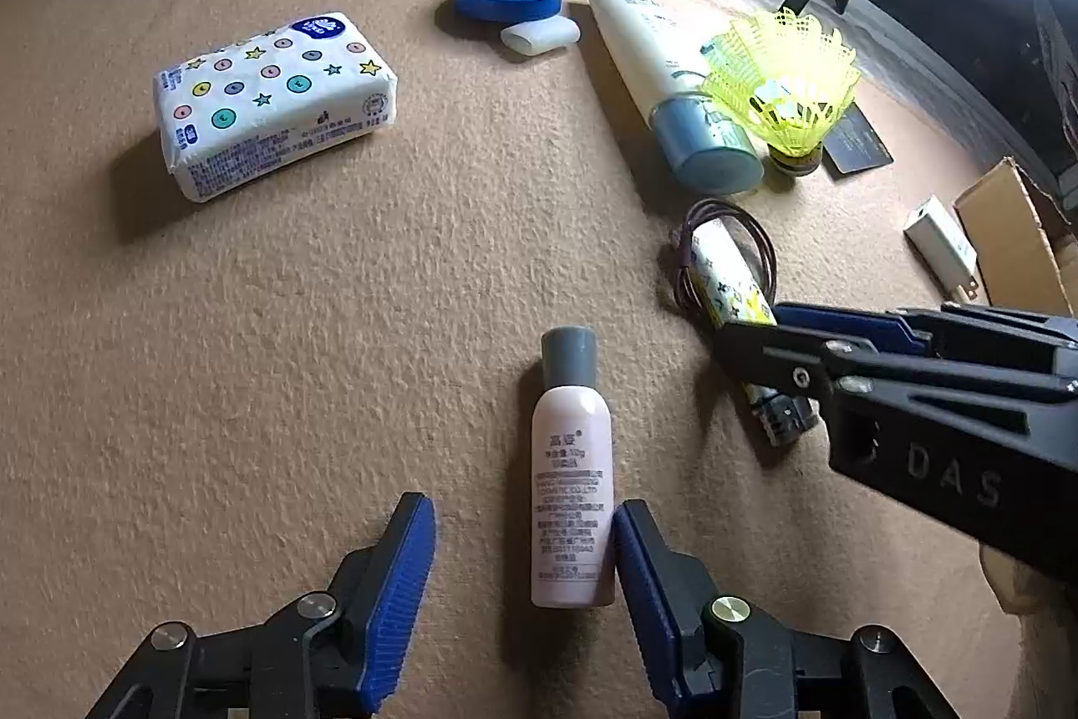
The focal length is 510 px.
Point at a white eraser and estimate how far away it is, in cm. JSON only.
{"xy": [540, 35], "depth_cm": 18.2}
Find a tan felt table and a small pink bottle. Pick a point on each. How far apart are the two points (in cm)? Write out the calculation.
Tan felt table: pixel (187, 347), depth ≈ 11.9 cm
Small pink bottle: pixel (572, 481), depth ≈ 11.5 cm
Offset across the image ≈ 10.8 cm
Depth offset = 11.9 - 11.5 = 0.4 cm
Straight-line distance = √(offset across the image² + depth offset²) = √(10.8² + 0.4²) = 10.8 cm
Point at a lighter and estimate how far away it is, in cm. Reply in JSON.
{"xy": [730, 284], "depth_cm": 15.4}
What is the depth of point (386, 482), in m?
0.121
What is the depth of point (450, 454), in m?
0.128
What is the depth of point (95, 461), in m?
0.101
